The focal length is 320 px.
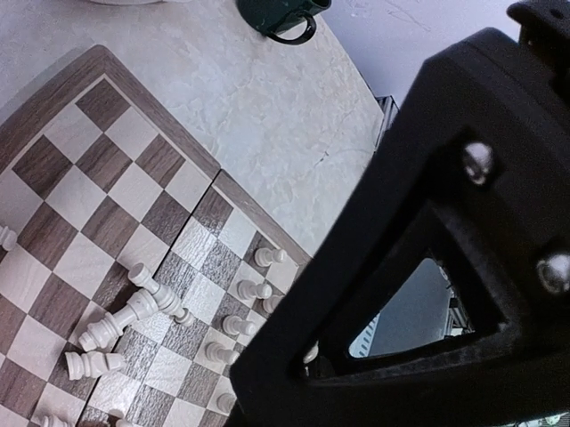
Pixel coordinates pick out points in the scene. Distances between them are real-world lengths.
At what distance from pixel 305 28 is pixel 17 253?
470 mm

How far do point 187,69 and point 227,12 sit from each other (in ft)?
0.380

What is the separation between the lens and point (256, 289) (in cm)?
24.8

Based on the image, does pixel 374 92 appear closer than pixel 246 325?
No

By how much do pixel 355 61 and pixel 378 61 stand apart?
51 mm

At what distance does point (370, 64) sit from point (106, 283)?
0.637 meters

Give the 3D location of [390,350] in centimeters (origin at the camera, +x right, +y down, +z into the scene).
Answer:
(17.4, 22.8, 47.1)

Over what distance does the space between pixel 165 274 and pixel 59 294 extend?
75mm

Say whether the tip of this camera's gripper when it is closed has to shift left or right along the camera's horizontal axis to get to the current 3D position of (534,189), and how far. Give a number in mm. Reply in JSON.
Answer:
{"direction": "right", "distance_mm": 35}

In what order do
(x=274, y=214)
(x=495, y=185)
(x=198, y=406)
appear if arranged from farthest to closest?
(x=274, y=214) > (x=198, y=406) > (x=495, y=185)

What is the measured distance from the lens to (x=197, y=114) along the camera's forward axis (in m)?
0.272

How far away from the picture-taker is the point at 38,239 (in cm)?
14.5

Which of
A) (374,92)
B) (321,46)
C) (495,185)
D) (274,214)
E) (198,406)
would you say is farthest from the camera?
(374,92)

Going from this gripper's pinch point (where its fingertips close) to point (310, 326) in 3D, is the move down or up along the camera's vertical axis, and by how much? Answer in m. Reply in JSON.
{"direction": "up", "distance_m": 0.029}

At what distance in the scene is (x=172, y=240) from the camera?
0.697 feet

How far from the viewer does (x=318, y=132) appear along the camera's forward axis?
40.9cm

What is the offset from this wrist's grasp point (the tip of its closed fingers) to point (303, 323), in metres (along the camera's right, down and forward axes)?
(0.002, -0.030, -0.036)

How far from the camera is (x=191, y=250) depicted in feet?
0.730

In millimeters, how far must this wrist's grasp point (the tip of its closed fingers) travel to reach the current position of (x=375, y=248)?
63

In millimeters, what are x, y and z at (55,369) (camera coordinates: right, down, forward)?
(-137, 93, 136)

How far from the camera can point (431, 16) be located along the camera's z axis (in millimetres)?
469

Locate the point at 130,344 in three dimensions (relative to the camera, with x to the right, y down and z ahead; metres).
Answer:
(-0.101, 0.085, 0.176)

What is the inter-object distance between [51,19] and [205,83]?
0.531ft

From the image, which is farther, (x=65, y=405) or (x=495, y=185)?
(x=65, y=405)

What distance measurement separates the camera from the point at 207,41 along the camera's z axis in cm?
29.0

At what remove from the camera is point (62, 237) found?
0.156 metres

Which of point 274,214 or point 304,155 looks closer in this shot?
point 274,214
